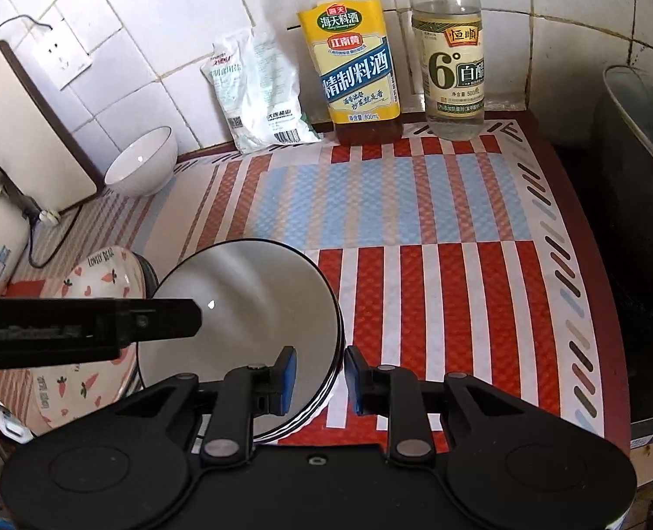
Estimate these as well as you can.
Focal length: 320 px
Input: Estimate depth: the point at (211, 328). No need to be exact. Write numbers in words.
Output: One hundred seventy-four millimetres
Input: Who is nearer to the camera, the point at (391, 116) or the point at (192, 406)?
Output: The point at (192, 406)
Input: the point at (187, 64) or the point at (228, 145) nearer to camera
Output: The point at (187, 64)
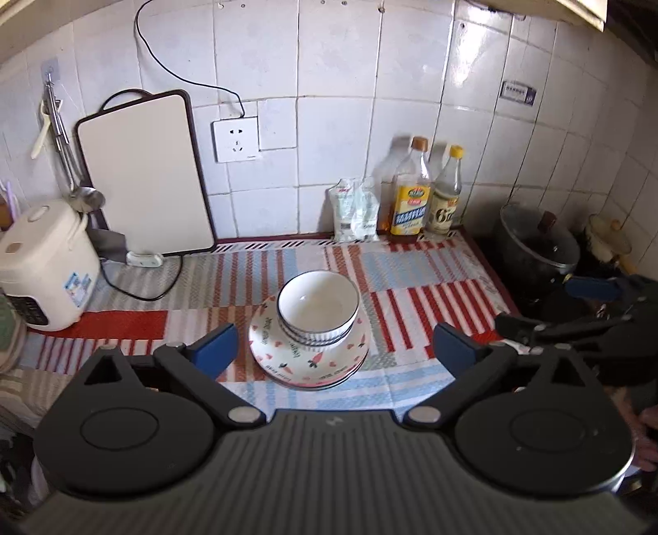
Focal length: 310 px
Input: Estimate depth: the point at (232, 56). No need to be exact. Write numbers in words.
Output: Four hundred forty-one millimetres
Input: Who is nearer to the camera, the point at (406, 129) or the point at (165, 111)?
Output: The point at (165, 111)
Input: the point at (526, 219) or the point at (545, 270) nearer to camera
Output: The point at (545, 270)
